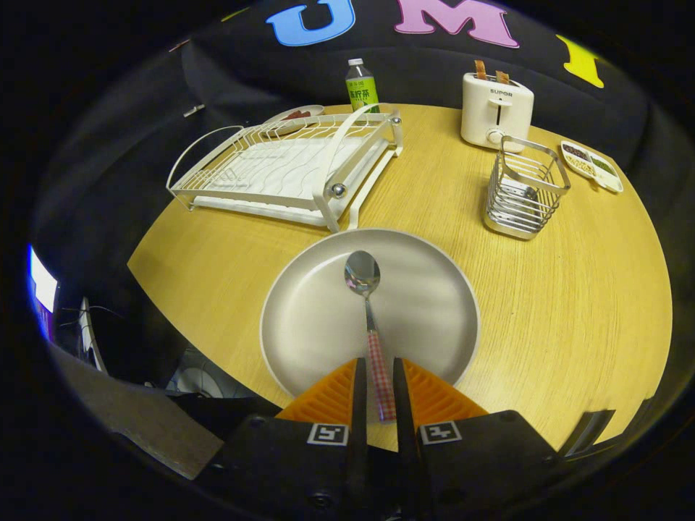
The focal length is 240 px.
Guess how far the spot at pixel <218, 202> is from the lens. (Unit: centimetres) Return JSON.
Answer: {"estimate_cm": 37.4}
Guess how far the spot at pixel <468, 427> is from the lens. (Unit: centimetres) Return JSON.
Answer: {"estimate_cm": 5.3}
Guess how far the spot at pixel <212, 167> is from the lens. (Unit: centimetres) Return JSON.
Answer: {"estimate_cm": 55.2}
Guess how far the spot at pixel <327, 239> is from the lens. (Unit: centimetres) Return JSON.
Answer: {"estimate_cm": 24.1}
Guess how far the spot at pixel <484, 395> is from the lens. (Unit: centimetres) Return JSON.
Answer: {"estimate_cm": 14.3}
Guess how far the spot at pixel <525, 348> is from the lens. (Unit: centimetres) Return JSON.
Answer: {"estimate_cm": 15.4}
